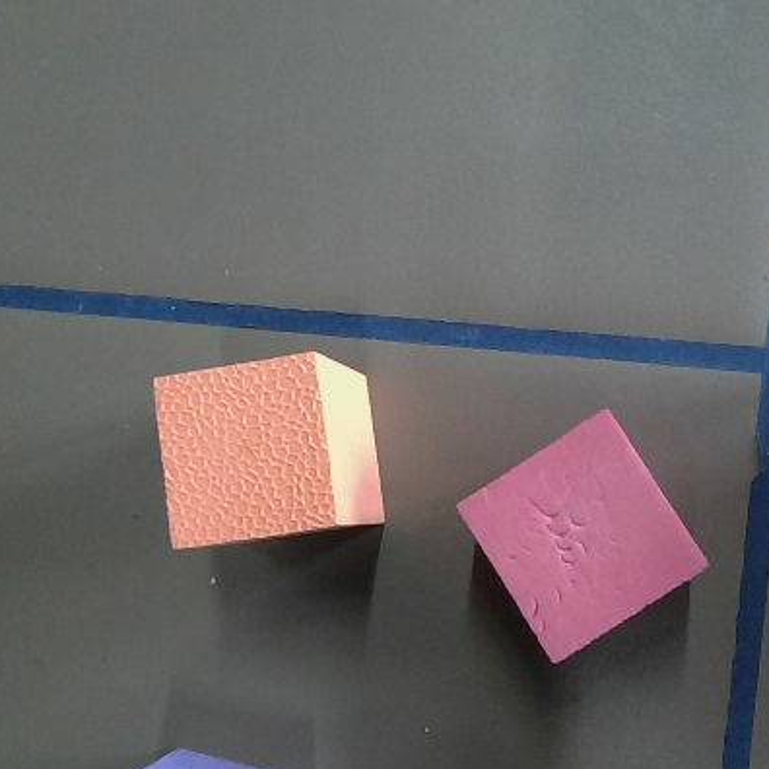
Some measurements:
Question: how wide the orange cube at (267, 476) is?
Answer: About 8.0 centimetres across.

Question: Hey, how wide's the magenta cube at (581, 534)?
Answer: Looks like 5.9 centimetres.

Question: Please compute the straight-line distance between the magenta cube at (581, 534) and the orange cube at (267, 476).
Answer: Approximately 10.7 centimetres.

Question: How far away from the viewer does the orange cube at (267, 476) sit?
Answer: Depth: 30.3 centimetres.

